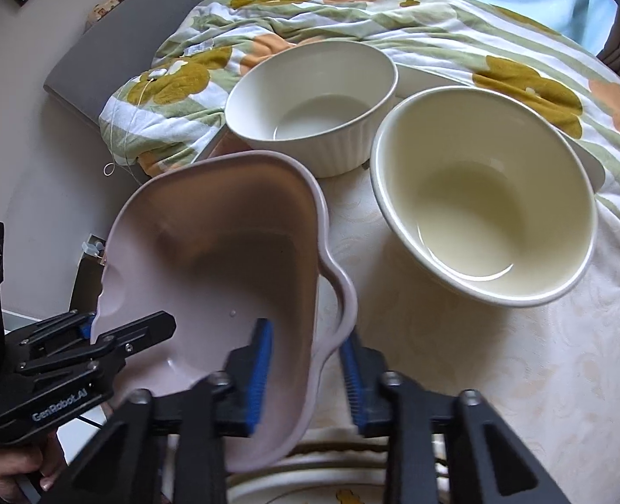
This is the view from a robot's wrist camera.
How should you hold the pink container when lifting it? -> Grip its rim or handle firmly.
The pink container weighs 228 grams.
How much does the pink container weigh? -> It weighs 228 grams.
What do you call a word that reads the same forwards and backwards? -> A word that reads the same both ways is called a palindrome.
How far is the pink dish near 215,260 located from the cream bowl near 485,190? [mm] Just the number. -> 183
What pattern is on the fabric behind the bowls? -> It has large mustard and orange flowers over green and white stripes.
what is distance of the ribbed white bowl near 311,107 to the camera
[mm] Just the number. -> 195
Less than 250mm from the camera: is that where the spot at 135,324 is? Yes or no? -> yes
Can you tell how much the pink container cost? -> No, I can't tell its price from the photo.
